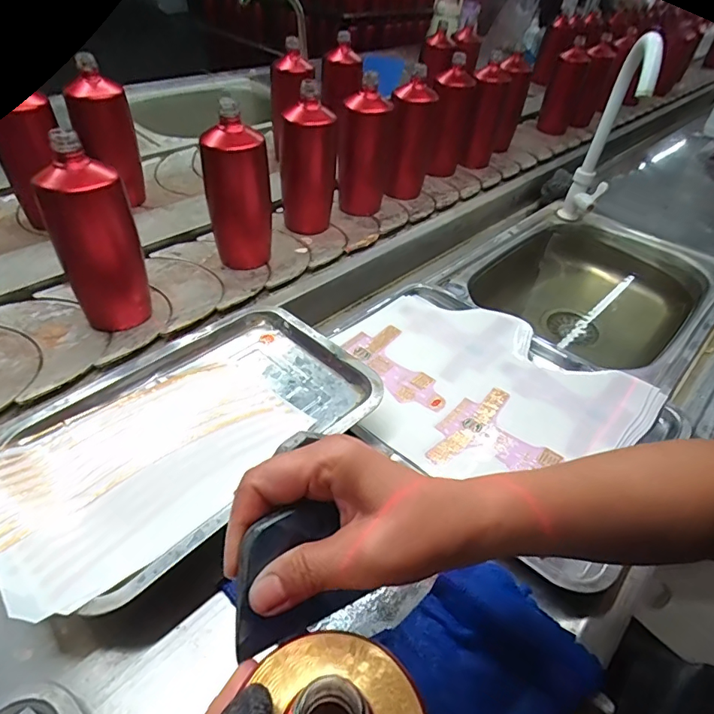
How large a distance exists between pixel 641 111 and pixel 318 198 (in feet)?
3.46

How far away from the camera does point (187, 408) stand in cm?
45.2

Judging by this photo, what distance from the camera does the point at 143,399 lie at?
45.5cm

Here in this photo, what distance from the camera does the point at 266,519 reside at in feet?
0.73

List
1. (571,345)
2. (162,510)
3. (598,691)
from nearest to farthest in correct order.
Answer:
(598,691), (162,510), (571,345)

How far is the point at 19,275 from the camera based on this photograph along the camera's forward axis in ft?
2.03

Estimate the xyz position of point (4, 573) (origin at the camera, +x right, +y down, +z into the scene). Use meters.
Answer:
(-0.234, 0.143, 0.319)

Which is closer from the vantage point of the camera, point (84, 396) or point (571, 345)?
point (84, 396)

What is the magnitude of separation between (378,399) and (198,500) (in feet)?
0.59

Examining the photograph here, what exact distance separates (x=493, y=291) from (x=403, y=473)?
1013 mm

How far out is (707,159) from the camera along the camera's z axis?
123.6 cm

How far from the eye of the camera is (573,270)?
0.90 metres

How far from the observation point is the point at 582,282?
92.5 cm

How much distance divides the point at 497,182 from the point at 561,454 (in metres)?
0.70

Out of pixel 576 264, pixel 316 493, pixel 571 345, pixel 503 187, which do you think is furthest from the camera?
pixel 503 187

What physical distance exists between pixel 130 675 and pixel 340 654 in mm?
226

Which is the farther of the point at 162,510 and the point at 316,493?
the point at 162,510

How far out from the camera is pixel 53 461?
39.5cm

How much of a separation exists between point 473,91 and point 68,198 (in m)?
0.75

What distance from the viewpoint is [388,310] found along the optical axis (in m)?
0.67

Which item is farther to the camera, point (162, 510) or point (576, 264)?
point (576, 264)

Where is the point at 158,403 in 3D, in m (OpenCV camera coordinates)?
(-0.186, 0.044, 0.452)

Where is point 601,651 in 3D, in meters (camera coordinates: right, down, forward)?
(0.194, 0.234, 0.381)
